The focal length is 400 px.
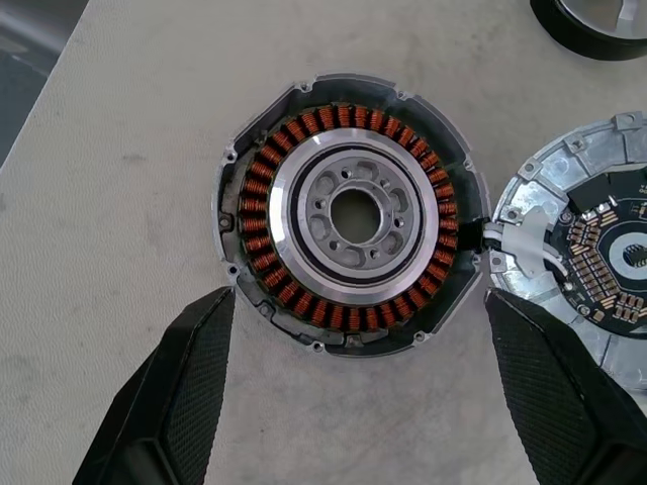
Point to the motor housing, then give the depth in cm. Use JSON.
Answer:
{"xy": [351, 215], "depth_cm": 14.7}

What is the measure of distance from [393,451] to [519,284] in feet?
0.245

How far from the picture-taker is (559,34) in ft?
0.616

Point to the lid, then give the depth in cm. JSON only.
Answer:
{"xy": [596, 258], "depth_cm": 13.4}

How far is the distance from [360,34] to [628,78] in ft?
0.487

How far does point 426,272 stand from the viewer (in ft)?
0.451

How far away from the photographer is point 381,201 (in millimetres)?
142

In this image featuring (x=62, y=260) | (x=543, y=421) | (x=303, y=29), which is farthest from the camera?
(x=303, y=29)

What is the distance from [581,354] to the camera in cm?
7.3

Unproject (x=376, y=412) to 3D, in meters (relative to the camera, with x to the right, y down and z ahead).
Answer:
(0.022, 0.062, 0.144)

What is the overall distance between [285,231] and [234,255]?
20mm

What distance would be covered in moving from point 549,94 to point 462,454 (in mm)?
167

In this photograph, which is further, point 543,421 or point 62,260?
point 62,260

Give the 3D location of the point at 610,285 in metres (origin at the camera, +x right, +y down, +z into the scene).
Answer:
(0.100, 0.015, 0.134)

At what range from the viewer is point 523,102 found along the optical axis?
0.185 m

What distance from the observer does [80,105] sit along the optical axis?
13.1 centimetres

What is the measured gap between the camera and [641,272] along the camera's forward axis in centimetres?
13.3

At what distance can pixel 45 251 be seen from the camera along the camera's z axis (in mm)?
122
